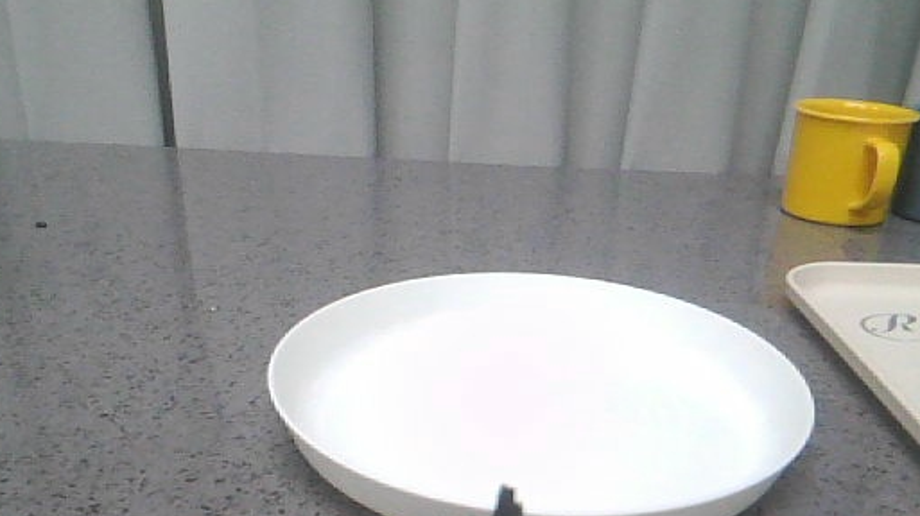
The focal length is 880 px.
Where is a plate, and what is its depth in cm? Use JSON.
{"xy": [542, 393], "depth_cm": 32.9}
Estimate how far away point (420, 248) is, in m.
0.497
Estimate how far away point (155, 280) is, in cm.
42.6
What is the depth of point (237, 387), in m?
0.329
